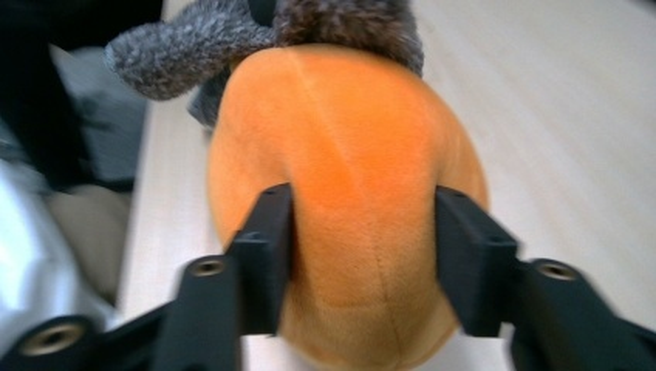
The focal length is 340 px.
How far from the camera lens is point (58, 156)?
16.21 inches

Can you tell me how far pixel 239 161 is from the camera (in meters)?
0.125

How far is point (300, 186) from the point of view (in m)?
0.093

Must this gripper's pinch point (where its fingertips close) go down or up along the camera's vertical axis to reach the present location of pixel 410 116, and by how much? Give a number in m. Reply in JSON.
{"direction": "up", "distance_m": 0.029}

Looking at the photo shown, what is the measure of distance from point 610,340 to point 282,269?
0.061 m

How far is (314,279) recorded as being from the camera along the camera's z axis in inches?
3.44

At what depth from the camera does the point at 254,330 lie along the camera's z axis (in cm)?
7.3

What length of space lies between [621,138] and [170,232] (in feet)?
1.142

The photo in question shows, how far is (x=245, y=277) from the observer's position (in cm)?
7.0

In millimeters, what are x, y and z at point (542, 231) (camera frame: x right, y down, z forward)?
(137, 29, 214)

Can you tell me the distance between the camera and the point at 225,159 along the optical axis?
0.134 meters

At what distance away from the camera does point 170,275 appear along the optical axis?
18.6cm

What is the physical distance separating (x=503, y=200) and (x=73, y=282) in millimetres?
312

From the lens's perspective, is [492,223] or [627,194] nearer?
[492,223]

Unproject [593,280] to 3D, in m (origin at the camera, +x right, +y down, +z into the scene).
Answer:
(0.154, 0.055, 0.194)

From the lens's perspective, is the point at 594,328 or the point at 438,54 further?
the point at 438,54

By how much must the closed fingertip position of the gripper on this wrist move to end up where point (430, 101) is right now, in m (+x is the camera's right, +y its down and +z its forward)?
(0.030, -0.038, 0.013)

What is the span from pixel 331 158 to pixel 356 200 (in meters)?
0.014

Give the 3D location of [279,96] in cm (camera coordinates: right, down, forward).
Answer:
(-1.6, -3.0, 11.3)

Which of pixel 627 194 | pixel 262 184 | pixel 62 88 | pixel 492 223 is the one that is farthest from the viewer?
pixel 62 88

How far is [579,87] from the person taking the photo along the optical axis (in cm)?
31.6

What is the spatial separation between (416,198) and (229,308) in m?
0.058

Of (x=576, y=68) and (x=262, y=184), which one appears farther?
(x=576, y=68)

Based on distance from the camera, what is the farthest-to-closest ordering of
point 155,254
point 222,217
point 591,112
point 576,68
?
1. point 576,68
2. point 591,112
3. point 155,254
4. point 222,217

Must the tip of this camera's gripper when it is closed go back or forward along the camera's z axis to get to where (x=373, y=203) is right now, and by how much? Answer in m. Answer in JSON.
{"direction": "back", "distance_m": 0.024}

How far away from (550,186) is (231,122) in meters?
0.225

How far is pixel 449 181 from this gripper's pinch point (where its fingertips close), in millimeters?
37
